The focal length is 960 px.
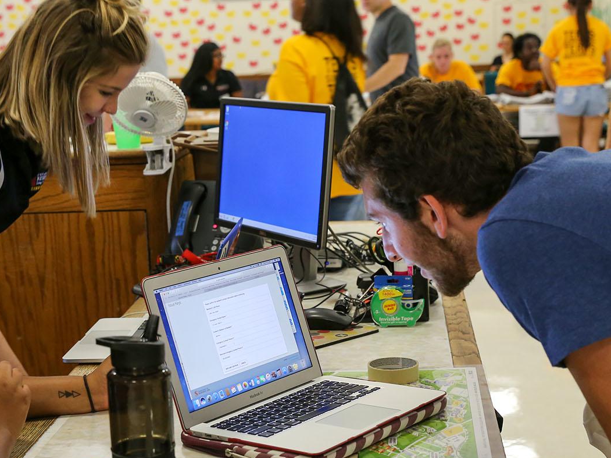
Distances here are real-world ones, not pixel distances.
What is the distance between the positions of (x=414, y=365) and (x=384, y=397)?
0.46 feet

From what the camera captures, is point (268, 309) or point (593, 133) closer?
point (268, 309)

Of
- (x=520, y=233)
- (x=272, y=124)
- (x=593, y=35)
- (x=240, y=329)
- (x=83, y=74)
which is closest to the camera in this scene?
(x=520, y=233)

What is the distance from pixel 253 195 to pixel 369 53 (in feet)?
7.65

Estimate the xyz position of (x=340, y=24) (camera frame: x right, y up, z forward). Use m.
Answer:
(0.13, 0.78, 3.72)

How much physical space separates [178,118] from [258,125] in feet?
1.51

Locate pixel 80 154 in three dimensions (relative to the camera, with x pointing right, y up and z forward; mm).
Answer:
(-495, 163, 2109)

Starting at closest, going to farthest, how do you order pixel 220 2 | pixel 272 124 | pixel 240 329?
pixel 240 329
pixel 272 124
pixel 220 2

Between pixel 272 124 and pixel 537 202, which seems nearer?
pixel 537 202

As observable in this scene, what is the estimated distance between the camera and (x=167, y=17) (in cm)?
1009

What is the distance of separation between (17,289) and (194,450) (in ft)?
5.36

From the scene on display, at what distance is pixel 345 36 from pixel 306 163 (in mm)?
1567

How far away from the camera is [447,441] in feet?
4.63

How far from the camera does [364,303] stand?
2.17 m

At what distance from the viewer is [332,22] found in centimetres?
371

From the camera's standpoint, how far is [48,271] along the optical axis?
2.90m

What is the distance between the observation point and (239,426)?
146 cm

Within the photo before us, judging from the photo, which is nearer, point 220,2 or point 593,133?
point 593,133

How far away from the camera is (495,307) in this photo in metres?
4.70

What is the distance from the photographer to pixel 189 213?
273 cm

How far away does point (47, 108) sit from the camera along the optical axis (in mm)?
2003

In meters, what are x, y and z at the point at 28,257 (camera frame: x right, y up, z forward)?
(-0.84, -0.09, 2.89)

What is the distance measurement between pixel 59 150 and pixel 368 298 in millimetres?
762
